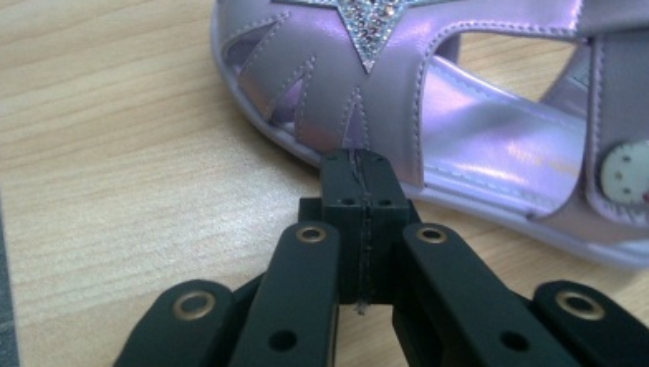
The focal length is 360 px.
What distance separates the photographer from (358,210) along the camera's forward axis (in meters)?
0.080

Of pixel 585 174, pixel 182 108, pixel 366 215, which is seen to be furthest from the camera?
pixel 182 108

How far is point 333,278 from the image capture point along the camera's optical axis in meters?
0.063

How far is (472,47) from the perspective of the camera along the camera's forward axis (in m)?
0.161

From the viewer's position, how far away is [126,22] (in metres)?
0.130

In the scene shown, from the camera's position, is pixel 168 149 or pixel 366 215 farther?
pixel 168 149

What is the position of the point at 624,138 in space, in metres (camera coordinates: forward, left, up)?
(0.093, -0.079, 0.012)

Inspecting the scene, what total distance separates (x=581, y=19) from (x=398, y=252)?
7.5 cm

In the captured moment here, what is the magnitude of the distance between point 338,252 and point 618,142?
0.083m

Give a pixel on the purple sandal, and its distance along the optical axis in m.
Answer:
(474,136), 0.124 m

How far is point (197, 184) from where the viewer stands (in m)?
0.113

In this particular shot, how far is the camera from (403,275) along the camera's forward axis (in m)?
0.078

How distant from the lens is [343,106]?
0.107 m

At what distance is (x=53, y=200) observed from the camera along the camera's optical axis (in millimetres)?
103

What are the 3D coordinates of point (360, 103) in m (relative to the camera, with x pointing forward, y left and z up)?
(0.106, -0.011, 0.024)

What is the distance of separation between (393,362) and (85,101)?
0.414 ft

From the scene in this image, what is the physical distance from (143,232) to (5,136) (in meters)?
0.051
